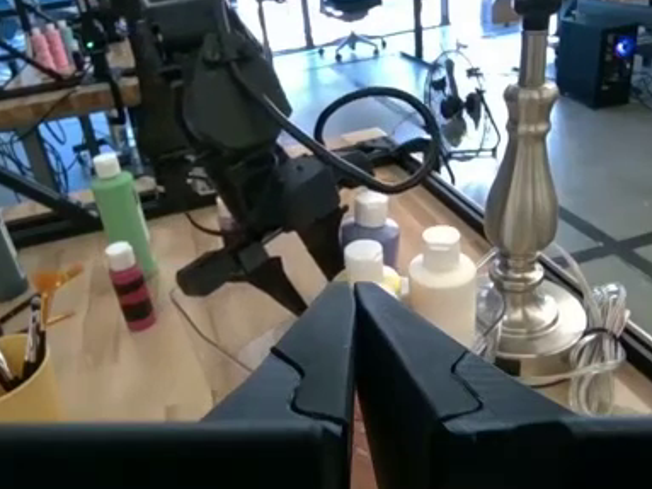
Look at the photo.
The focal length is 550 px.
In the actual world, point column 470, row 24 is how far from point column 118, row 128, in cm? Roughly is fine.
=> 384 centimetres
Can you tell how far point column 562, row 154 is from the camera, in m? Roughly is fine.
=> 2.83 metres
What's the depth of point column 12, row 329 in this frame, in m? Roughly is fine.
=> 0.64 metres
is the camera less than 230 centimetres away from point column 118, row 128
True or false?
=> true
